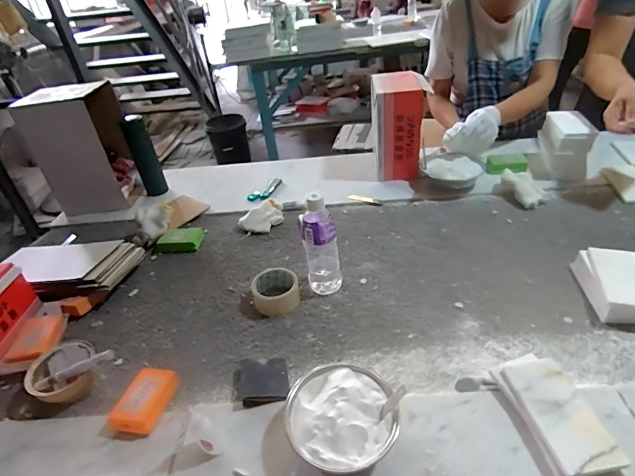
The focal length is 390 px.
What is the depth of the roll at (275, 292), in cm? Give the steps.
Opposite edges: (275, 267), (275, 316)
True span: about 9.7 cm
Span in pixels = 316 - 267 = 49 px
Distance = focal length * true span / span in pixels = 390 * 9.7 / 49 = 77.2 cm
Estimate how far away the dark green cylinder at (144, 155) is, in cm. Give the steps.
Opposite edges: (128, 115), (159, 195)
True span: about 24.9 cm
Span in pixels = sqrt((159 - 128)^2 + (195 - 115)^2) = 86 px
Distance = focal length * true span / span in pixels = 390 * 24.9 / 86 = 112.9 cm
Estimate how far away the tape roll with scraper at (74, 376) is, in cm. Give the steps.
Opposite edges: (85, 341), (40, 401)
True span: about 12.0 cm
Span in pixels = sqrt((85 - 40)^2 + (401 - 341)^2) = 75 px
Distance = focal length * true span / span in pixels = 390 * 12.0 / 75 = 62.4 cm
